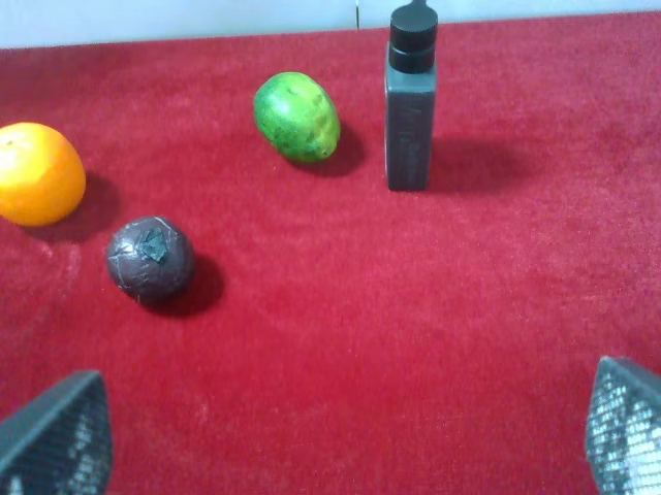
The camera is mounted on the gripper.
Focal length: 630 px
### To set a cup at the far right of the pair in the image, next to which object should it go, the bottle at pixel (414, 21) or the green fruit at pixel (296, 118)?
The bottle

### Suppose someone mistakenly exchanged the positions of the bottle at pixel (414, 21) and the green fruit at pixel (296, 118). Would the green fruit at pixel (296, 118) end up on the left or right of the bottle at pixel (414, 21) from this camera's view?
Right

